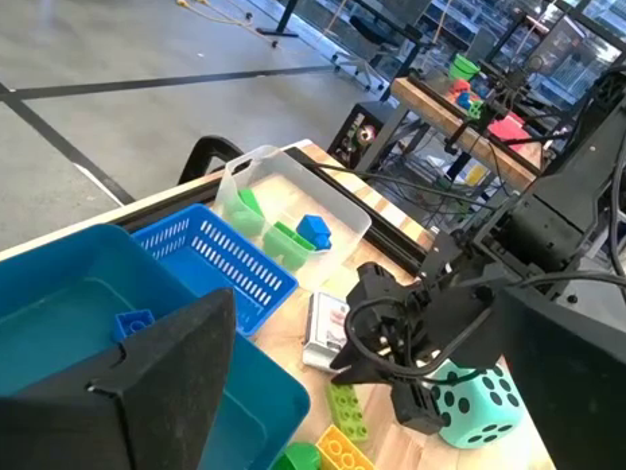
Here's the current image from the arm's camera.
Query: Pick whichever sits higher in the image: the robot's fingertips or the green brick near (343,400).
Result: the robot's fingertips
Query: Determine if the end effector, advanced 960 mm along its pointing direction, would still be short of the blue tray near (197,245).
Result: no
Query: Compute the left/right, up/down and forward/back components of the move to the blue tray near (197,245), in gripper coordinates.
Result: left 17.3 cm; down 13.8 cm; forward 38.7 cm
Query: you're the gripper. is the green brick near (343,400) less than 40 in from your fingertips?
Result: yes
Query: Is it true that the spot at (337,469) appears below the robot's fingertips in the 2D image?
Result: yes
